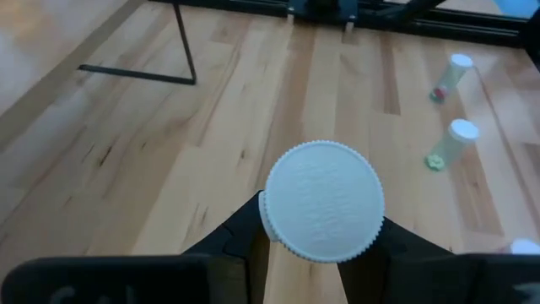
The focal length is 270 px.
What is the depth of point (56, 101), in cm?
36.2
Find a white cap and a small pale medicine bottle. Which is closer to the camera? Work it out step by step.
White cap: at (321, 203), depth ≈ 6.1 cm
Small pale medicine bottle: at (461, 134), depth ≈ 27.0 cm
Comparison: 6.1 < 27.0
Closer: white cap
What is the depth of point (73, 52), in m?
0.187
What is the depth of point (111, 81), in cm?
39.1
